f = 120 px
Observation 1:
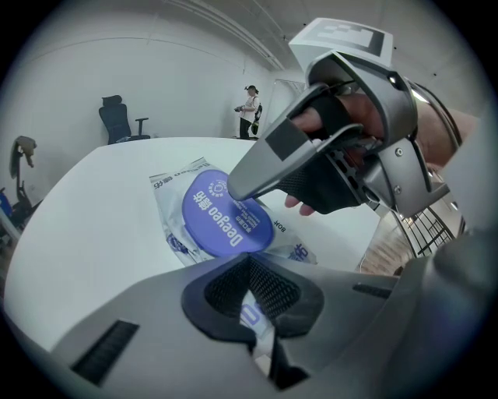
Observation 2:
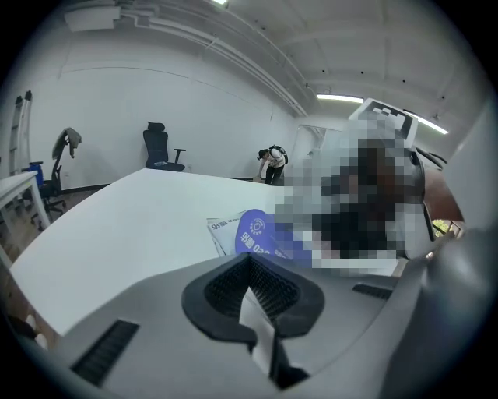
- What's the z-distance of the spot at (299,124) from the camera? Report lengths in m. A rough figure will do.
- It's 3.8 m away.
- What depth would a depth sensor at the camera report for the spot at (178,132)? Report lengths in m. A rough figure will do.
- The camera is 1.9 m from the spot at (178,132).
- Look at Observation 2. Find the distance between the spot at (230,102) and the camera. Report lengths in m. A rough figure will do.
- Its depth is about 2.2 m.
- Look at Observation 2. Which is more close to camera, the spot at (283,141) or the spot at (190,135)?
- The spot at (190,135) is nearer.
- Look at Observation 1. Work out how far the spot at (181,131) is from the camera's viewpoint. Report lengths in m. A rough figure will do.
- The depth is 2.1 m.
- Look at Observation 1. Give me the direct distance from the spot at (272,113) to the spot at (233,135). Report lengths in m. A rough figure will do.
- roughly 1.7 m
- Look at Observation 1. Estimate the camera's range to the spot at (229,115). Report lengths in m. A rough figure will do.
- 2.9 m, roughly.
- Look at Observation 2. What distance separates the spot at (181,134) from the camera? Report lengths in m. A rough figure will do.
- Close to 1.9 m.
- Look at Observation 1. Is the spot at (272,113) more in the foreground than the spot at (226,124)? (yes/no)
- no
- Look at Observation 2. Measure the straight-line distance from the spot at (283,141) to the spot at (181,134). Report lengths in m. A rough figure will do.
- Looks like 3.4 m.
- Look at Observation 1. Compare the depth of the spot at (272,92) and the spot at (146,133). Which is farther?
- The more distant is the spot at (272,92).
